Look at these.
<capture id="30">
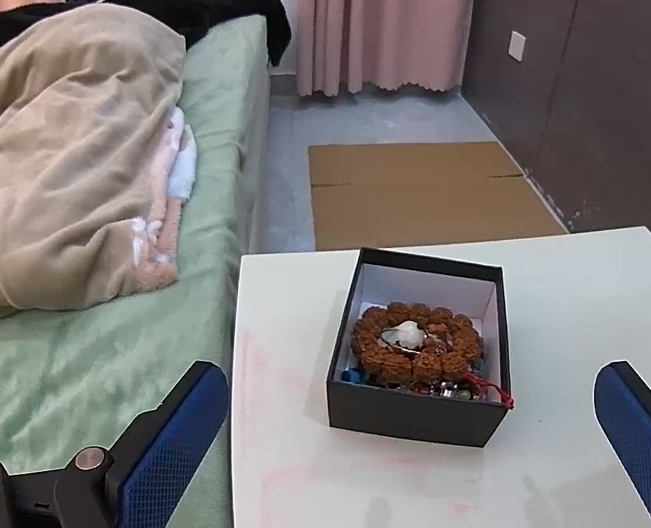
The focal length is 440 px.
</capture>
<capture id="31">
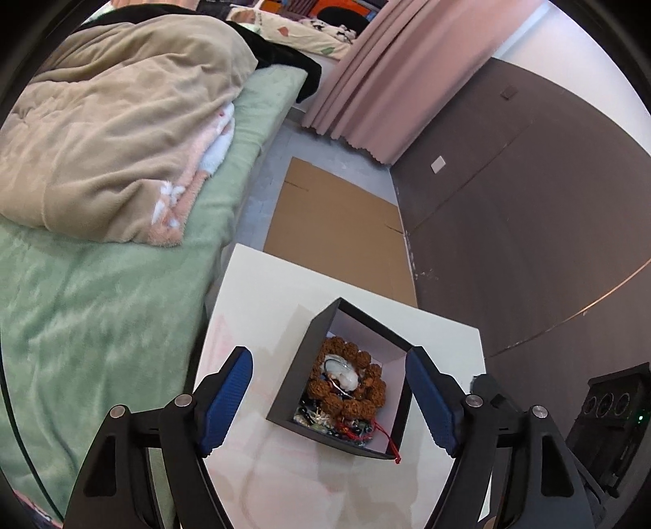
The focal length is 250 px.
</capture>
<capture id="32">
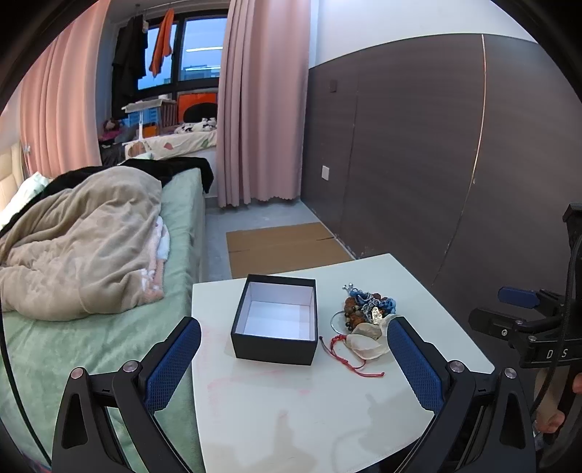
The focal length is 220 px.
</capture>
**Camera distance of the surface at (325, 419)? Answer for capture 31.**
about 20.1 cm

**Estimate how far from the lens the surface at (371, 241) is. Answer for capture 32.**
about 109.4 cm

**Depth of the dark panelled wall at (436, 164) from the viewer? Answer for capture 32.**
about 63.3 cm

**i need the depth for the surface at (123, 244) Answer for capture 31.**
about 19.0 cm

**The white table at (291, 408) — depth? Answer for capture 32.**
about 22.0 cm

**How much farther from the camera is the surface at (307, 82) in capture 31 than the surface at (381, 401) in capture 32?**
66.8 cm

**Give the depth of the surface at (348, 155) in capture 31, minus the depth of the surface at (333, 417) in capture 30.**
119.0 cm

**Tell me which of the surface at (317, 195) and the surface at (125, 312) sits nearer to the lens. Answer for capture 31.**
the surface at (125, 312)

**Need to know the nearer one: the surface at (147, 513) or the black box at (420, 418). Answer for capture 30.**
the surface at (147, 513)

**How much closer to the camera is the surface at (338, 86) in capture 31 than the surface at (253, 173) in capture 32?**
55.9 cm

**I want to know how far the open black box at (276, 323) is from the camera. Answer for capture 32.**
about 33.0 cm

